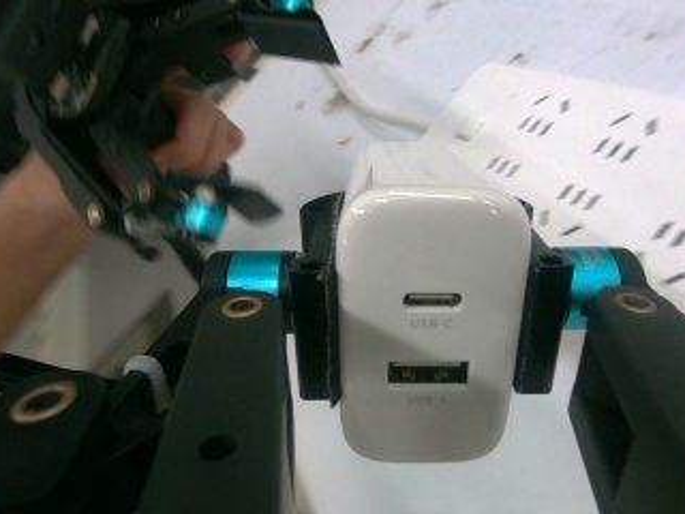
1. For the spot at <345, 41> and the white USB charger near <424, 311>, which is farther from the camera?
The spot at <345, 41>
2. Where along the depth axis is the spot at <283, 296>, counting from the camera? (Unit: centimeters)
9.1 cm
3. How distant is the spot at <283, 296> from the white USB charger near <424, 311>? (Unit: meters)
0.027 m
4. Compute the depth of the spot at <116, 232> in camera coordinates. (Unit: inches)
7.4 in
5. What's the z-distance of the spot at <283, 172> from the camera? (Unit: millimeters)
395 mm
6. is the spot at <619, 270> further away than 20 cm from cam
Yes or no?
No
